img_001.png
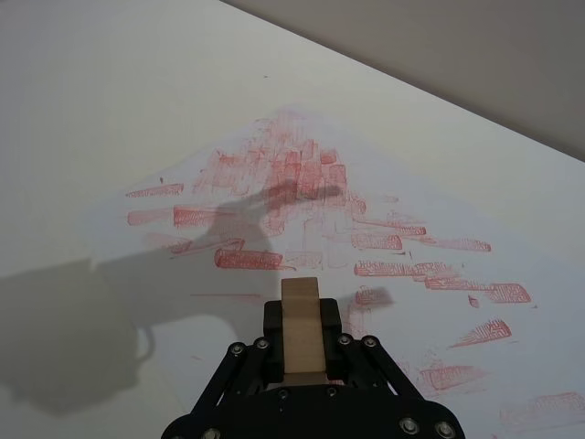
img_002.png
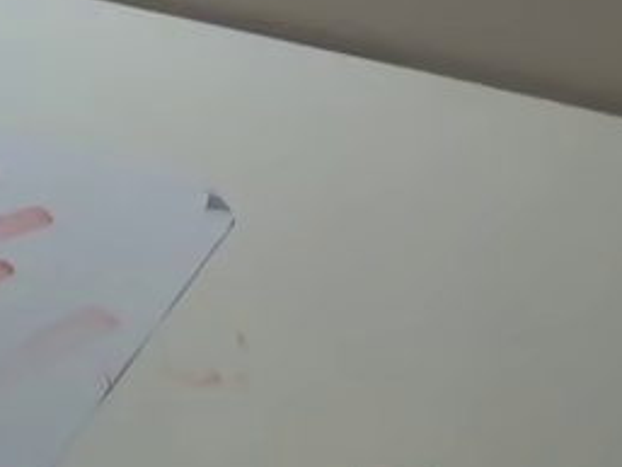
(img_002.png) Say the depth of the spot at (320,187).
35.2 cm or so.
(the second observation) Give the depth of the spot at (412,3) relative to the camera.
It's 40.9 cm away.
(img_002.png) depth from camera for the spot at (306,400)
Its depth is about 27.8 cm.
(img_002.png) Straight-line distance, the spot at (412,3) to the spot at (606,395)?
Somewhere around 20.2 cm.
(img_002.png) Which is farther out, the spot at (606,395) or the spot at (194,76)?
the spot at (194,76)
